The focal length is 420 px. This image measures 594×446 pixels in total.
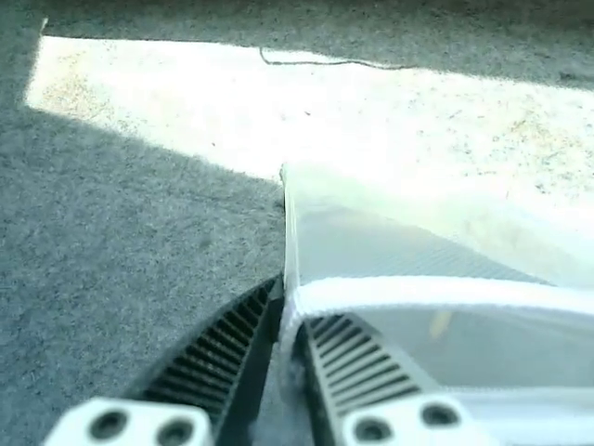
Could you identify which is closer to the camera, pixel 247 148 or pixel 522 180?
pixel 522 180

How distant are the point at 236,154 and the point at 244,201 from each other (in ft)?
0.140

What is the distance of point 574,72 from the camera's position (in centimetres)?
33.6

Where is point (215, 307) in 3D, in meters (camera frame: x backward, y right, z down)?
(-0.278, -0.053, 0.056)

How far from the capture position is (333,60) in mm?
364

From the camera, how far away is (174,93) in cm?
36.4

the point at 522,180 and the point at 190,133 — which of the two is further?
the point at 190,133

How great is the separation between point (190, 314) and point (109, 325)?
0.179ft

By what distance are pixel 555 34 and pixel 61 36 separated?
1.482ft

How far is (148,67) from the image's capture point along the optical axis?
0.380 metres

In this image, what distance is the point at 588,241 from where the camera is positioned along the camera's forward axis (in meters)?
0.267

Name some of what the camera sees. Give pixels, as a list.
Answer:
- pouch (418, 269)

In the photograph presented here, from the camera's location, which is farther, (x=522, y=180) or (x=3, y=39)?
(x=3, y=39)

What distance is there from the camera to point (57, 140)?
13.89 inches

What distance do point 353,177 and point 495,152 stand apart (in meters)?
0.105

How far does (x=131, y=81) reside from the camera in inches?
14.76

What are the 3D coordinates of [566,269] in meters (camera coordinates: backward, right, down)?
(-0.254, 0.164, 0.029)

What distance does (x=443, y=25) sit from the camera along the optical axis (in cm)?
37.1
